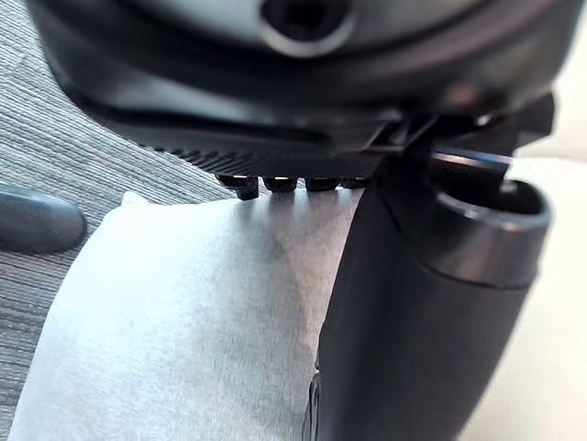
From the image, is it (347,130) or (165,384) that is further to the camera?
(165,384)

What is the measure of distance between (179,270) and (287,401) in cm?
9.5

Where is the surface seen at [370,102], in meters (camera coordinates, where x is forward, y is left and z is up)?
(0.048, -0.012, 0.024)

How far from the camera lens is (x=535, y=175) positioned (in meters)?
0.162

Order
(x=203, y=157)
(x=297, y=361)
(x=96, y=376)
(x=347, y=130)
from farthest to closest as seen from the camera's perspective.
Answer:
(x=96, y=376)
(x=297, y=361)
(x=203, y=157)
(x=347, y=130)

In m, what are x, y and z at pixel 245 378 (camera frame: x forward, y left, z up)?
(0.115, 0.025, -0.061)

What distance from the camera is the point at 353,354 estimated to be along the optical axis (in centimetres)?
6.3

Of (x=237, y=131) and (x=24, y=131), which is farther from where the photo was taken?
(x=24, y=131)

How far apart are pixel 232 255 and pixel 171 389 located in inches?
2.70

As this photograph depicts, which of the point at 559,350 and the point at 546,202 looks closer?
the point at 546,202

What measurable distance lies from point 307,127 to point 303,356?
87mm

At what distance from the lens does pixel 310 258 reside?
0.398 feet

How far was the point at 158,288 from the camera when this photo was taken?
0.159m

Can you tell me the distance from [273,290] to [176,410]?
0.071m

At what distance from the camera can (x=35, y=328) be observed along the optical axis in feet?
0.933

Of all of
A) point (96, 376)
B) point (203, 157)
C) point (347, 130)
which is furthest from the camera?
point (96, 376)

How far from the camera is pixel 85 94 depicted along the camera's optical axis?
5.0 cm

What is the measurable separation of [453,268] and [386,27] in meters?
0.040

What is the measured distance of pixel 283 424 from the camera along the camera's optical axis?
0.103 meters

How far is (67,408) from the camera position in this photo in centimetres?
14.8

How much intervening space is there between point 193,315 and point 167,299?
23 millimetres

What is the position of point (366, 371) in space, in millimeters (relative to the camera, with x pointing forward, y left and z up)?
(61, -14, -30)

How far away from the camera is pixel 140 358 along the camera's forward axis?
0.142 meters
